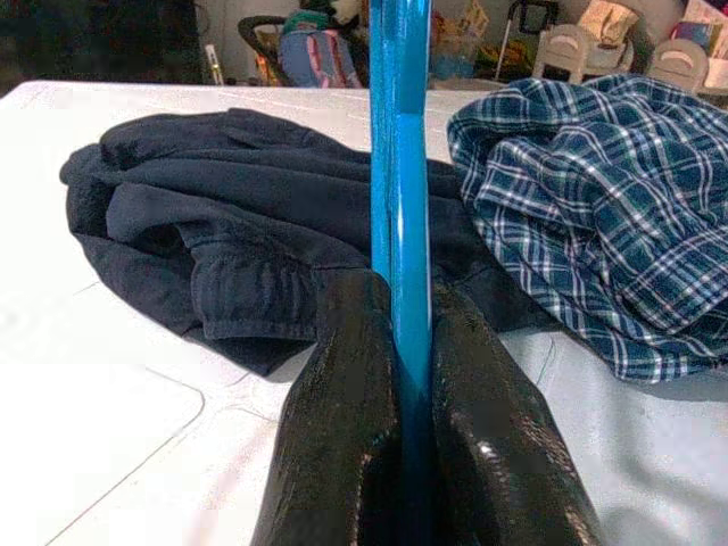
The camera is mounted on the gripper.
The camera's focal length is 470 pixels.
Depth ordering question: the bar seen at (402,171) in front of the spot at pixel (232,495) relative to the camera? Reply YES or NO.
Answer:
YES.
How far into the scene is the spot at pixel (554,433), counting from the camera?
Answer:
Around 2.4 in.
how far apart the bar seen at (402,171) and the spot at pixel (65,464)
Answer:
Roughly 6.5 in in a straight line.
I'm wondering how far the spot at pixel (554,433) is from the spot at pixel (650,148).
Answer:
Straight line: 7.9 in.
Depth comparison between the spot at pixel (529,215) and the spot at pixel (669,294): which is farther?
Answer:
That's the spot at pixel (529,215).
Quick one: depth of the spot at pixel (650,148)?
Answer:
Roughly 8.3 in from the viewpoint.
